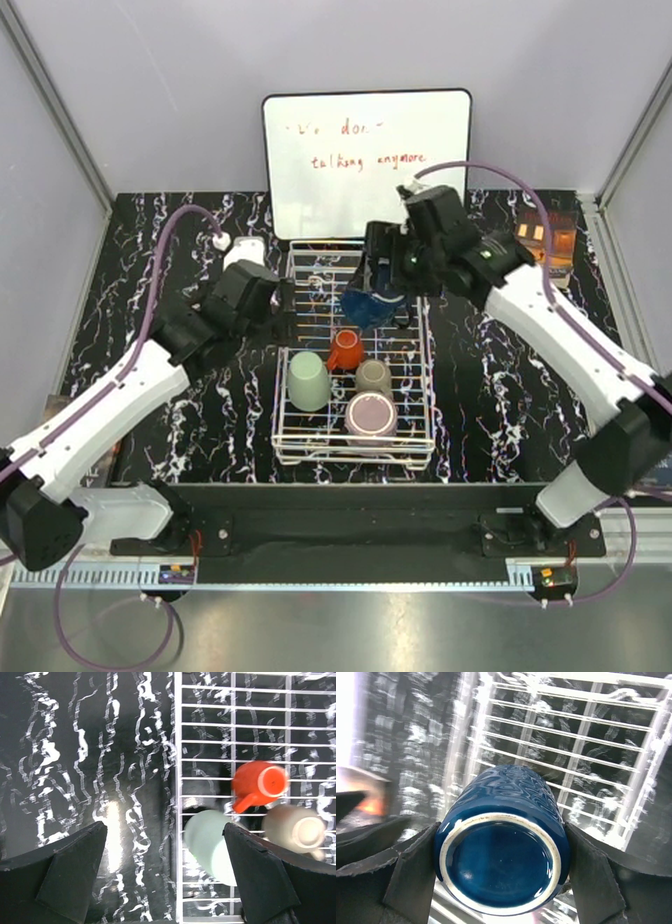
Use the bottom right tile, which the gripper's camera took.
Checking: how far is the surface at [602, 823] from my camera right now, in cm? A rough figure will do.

around 34 centimeters

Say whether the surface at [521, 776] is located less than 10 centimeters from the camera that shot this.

no

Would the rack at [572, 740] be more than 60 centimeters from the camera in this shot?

no

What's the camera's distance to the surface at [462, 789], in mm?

around 461 millimeters

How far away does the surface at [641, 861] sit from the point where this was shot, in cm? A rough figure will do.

around 8 centimeters

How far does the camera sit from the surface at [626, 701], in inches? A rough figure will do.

around 12 inches

